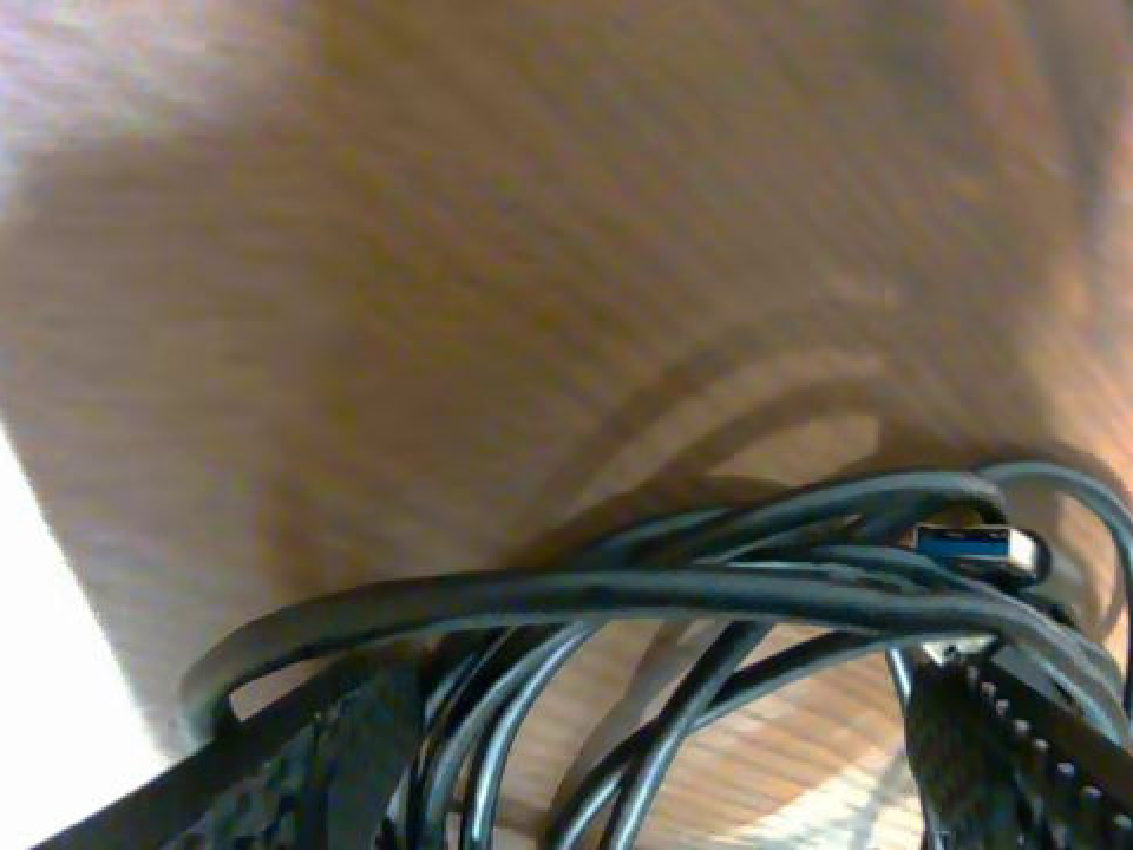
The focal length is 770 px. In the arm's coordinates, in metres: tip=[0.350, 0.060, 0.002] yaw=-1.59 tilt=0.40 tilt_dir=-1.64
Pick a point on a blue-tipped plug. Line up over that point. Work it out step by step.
Blue-tipped plug: at (971, 544)
Going straight down, the gripper lands at: (616, 621)
Error right in the image ≈ 0.054 m
Error up in the image ≈ 0.005 m
Image right, in the arm's axes = (cos(yaw), sin(yaw)) = (cos(-1.59), sin(-1.59)) = (-0.019, -1.000)
Image up, in the arm's axes = (-sin(yaw), cos(yaw)) = (1.000, -0.019)
Move = error right · image right + error up · image up = 0.054 · (-0.019, -1.000) + 0.005 · (1.000, -0.019) = (0.004, -0.054) m
Target = tip + move = (0.350, 0.060) + (0.004, -0.054) = (0.354, 0.006) m
Length of the move = √(0.004² + (-0.054)²) = 0.054 m
Already lined up (within 0.02 m)? 0.054 ≥ 0.02, so no
